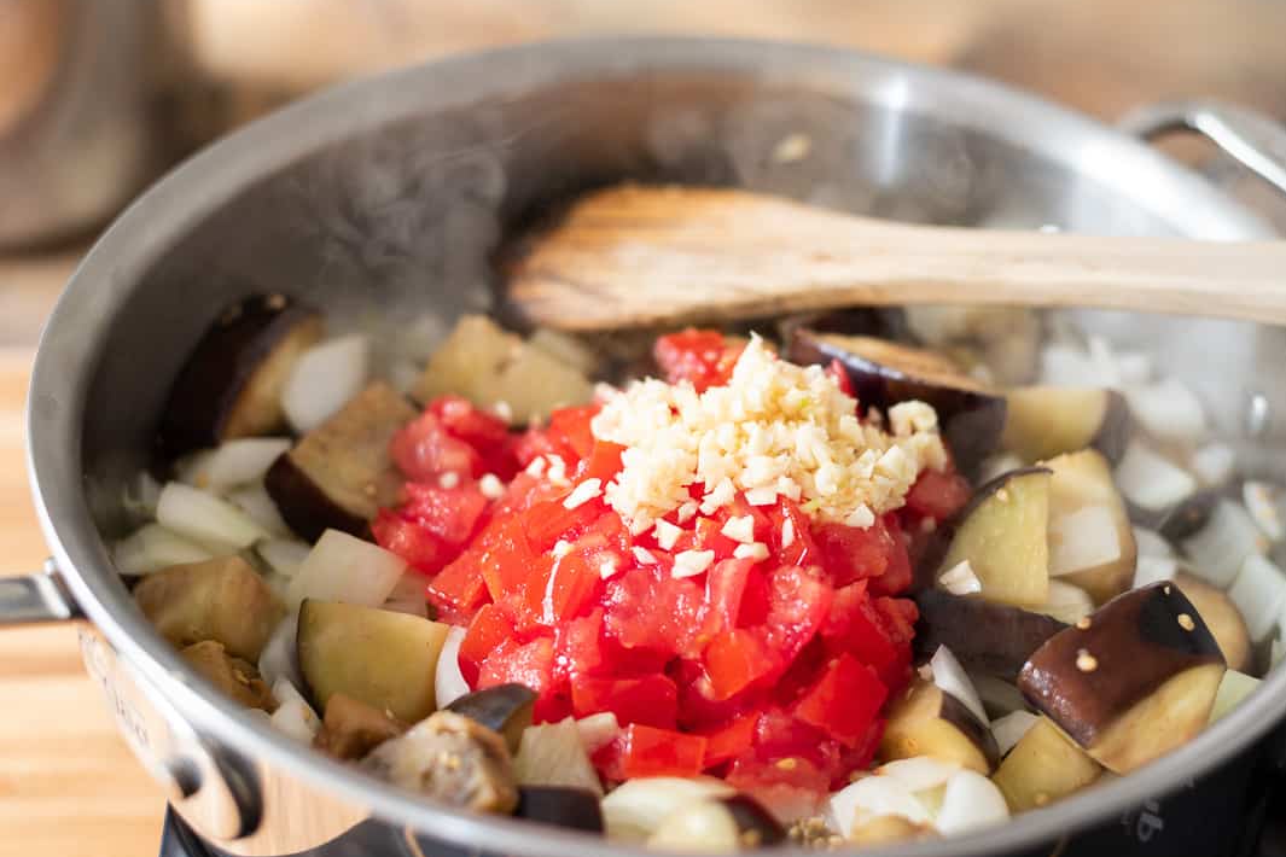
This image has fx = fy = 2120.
Q1. How far does the camera sit from the chopped eggplant at (912, 384), in cm? Just the number.
A1. 40.0

Q2. Tell me if the diced tomato at (629, 699) is beyond 80 cm from the camera. Return a boolean.
A2. false

Q3. Depth to the spot at pixel (220, 203), please. [cm] Just the number.
A3. 41.1

Q4. If you stretched a string from the chopped eggplant at (912, 384) straight to the diced tomato at (629, 699), how long would it be, in cm? Just the number.
A4. 8.9

Q5. Along the viewing direction, how far away is the minced garlic at (763, 444), in cm? Just the number.
A5. 36.3

Q6. Distance of the white onion piece at (652, 802) from the lens, in cm? Just the number.
A6. 32.8

Q7. I want to know how far the eggplant cube at (1129, 677) is from the camera. [cm] Just the number.
A7. 34.1

